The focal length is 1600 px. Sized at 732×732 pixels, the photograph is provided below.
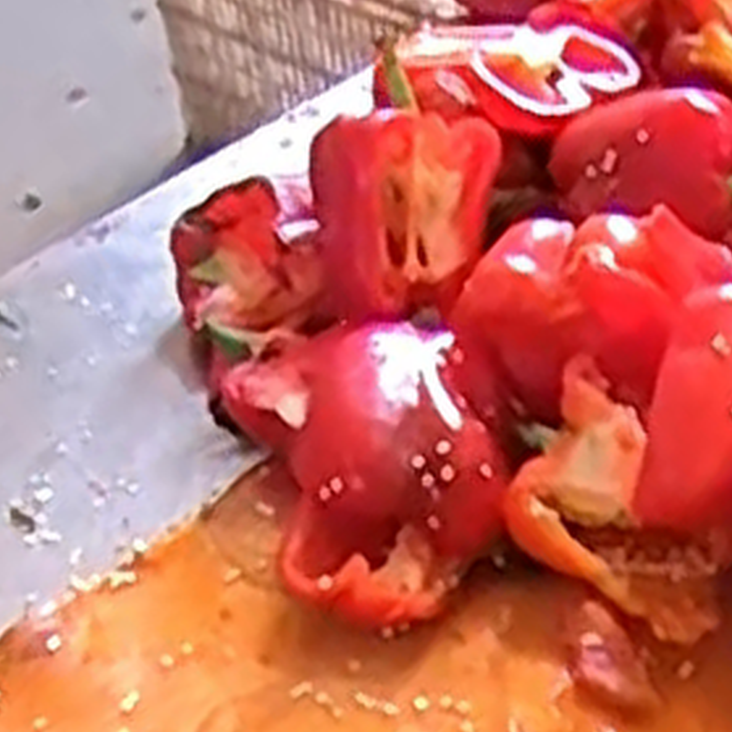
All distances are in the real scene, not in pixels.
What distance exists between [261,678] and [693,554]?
167 mm

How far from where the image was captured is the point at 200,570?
63.6 centimetres

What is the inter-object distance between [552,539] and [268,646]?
11.4 centimetres

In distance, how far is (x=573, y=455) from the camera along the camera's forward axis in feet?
1.974

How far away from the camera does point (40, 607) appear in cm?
62.3

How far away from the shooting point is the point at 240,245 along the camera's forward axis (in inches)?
30.46

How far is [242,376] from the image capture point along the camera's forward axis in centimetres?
68.9

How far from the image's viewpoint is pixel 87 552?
25.74 inches

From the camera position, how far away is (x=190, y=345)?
0.763 m

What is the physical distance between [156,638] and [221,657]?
0.028 m

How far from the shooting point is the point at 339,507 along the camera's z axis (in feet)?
2.012

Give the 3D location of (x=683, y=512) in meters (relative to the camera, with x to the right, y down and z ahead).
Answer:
(0.112, 0.052, 0.564)

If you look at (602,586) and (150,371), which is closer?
(602,586)

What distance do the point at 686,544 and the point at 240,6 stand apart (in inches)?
51.45

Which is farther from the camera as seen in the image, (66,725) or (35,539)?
(35,539)

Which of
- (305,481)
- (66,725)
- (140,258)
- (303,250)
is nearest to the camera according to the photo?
(66,725)

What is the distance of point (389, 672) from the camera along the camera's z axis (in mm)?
582

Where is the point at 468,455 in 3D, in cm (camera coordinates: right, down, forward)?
(3.9, 3.4, 61.4)

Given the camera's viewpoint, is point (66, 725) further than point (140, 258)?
No

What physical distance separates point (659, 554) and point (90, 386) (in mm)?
303

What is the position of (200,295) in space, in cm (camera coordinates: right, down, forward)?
(-7.9, -3.4, 76.7)

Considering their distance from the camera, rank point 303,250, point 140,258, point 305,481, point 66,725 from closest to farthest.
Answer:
point 66,725 → point 305,481 → point 303,250 → point 140,258

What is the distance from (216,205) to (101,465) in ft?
0.494
